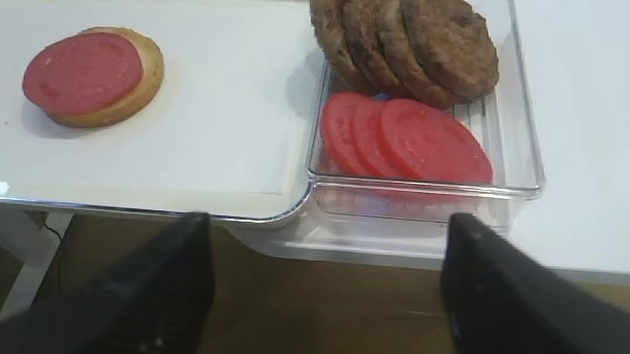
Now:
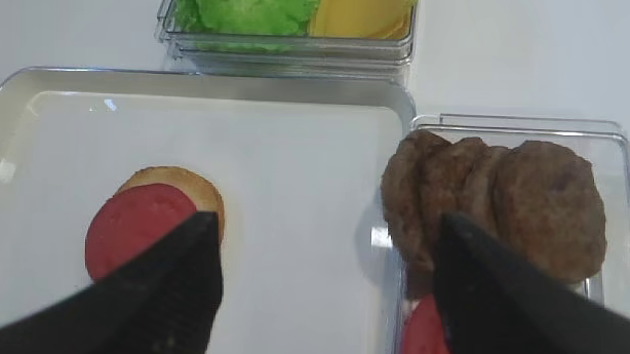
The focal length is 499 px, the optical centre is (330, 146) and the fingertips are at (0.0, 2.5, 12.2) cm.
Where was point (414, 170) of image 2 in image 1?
out of view
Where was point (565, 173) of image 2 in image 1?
[463, 17]
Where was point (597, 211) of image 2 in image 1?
[491, 52]
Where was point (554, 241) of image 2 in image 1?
[454, 51]
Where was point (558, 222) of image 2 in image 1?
[458, 43]
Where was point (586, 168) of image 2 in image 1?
[481, 21]
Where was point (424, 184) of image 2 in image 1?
[346, 2]
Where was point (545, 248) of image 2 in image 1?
[446, 50]
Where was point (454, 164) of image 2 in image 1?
out of view
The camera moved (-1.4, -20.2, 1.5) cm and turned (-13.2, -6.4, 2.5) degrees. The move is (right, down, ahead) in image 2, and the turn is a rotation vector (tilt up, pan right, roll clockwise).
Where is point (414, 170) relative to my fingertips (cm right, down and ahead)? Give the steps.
Same point in image 1: out of view, so can't triangulate
Depth ≈ 30.6 cm
Right of the camera = (x - centre x) × depth / focal length = (414 - 330) × 30.6 / 499 = 5.2 cm
Down from the camera = (y - centre y) × depth / focal length = (170 - 146) × 30.6 / 499 = 1.5 cm
Offset = (right, down, depth) - fingertips = (5.2, 1.5, 30.6) - (0.0, 2.5, 12.2) = (5.2, -1.0, 18.4) cm
Is that point where the fingertips would close? no
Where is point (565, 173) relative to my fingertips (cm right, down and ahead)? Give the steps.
Same point in image 1: (463, 17)
Lens distortion: small
Without the rotation = (463, 17) rotated by (13.2, 6.4, -2.5) degrees = (532, -132)
Parallax in y = -132 - 173 = -305 px
Pixels from centre = -132 - 146 = -278 px
Depth = (focal length × move down - pixels from centre × move ahead) / parallax = (499 × (-20.2) - (-278) × 1.5) / (-305) = (-10079.8 - (-417)) / (-305) = -9662.8 / (-305) = 31.7 cm
Right of the camera = (x - centre x) × depth / focal length = (565 - 330) × 31.7 / 499 = 14.9 cm
Down from the camera = (y - centre y) × depth / focal length = (173 - 146) × 31.7 / 499 = 1.7 cm
Offset = (right, down, depth) - fingertips = (14.9, 1.7, 31.7) - (0.0, 2.5, 12.2) = (14.9, -0.8, 19.5) cm
Is that point where the fingertips would close? no
